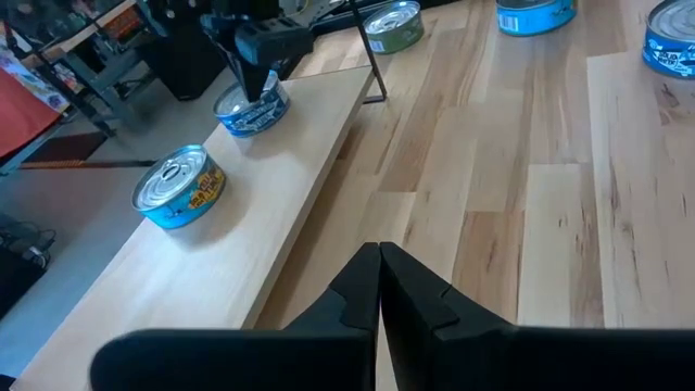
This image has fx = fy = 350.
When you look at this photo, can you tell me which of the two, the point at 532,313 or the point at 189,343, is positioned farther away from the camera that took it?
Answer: The point at 532,313
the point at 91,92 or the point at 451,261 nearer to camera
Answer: The point at 451,261
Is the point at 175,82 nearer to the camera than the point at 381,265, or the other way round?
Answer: The point at 381,265
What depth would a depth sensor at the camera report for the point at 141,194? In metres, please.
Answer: 0.338 metres
